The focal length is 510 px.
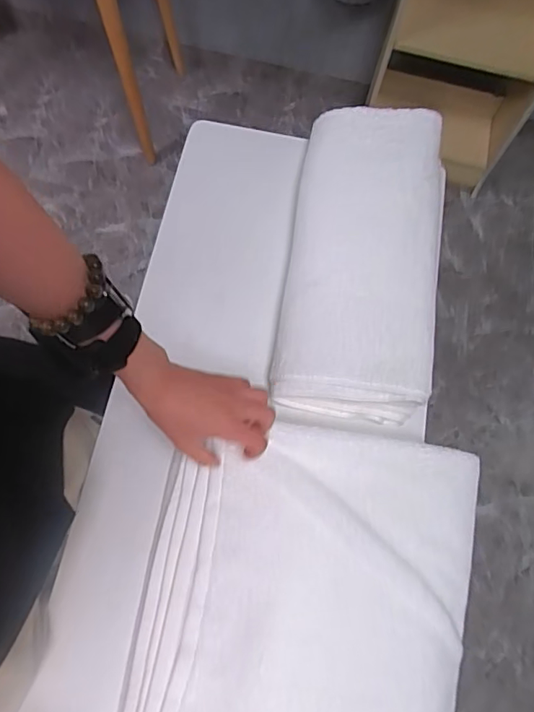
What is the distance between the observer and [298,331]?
0.609 m

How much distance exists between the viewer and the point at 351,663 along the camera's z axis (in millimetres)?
509

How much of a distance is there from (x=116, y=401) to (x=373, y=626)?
38.3cm

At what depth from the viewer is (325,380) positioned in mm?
586

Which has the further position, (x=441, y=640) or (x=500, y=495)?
(x=500, y=495)

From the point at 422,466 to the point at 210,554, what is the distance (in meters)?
0.255

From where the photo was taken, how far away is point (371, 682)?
50.8 cm

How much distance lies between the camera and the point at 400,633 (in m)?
0.525

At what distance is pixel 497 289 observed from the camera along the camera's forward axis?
4.876 feet

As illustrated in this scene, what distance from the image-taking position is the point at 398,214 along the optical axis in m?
0.646

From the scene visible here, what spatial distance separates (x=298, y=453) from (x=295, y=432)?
2.3 centimetres

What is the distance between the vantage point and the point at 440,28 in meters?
1.305

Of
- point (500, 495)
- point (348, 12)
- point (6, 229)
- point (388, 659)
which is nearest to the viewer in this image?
point (6, 229)

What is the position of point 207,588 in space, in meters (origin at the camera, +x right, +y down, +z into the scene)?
(-0.063, 0.245, 0.533)

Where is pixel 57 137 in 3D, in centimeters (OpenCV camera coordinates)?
(-67.9, -70.7, 163.7)

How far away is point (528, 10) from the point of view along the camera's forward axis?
1.280 metres

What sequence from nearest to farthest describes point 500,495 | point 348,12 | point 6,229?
point 6,229 → point 500,495 → point 348,12

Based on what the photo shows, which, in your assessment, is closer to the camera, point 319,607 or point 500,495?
point 319,607

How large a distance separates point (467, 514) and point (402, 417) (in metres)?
0.133

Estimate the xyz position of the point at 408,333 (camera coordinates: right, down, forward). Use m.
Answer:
(0.169, -0.026, 0.602)

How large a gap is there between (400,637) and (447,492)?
6.25 inches

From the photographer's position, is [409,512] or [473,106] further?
[473,106]

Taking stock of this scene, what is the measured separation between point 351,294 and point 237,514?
0.950 ft
